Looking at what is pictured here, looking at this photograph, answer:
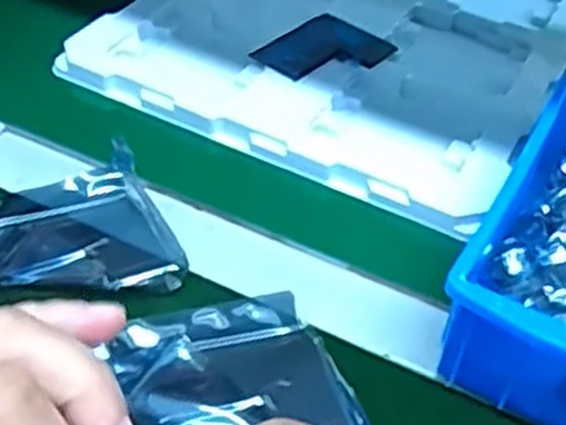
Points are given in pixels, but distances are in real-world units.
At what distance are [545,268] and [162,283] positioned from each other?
0.177 m

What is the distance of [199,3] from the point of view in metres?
0.599

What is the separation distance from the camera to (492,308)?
12.98 inches

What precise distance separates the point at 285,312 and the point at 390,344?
0.169ft

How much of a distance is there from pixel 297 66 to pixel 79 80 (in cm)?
13.5

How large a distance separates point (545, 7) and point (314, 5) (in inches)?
7.36

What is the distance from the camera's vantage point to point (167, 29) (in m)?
0.572

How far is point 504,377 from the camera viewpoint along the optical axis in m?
0.355

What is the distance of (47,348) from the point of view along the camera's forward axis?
199mm

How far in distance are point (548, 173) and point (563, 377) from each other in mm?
136

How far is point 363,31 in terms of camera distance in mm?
577

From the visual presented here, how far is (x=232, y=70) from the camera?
0.546 metres

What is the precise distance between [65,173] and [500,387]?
25.0 cm

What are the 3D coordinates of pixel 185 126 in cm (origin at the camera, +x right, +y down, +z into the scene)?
(-5.8, -5.1, 50.3)

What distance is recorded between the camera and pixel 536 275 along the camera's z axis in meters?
0.388

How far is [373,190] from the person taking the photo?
467 mm

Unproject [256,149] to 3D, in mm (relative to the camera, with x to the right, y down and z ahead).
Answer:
(-15, -36, 490)

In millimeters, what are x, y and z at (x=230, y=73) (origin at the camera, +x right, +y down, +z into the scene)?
(-33, -88, 538)
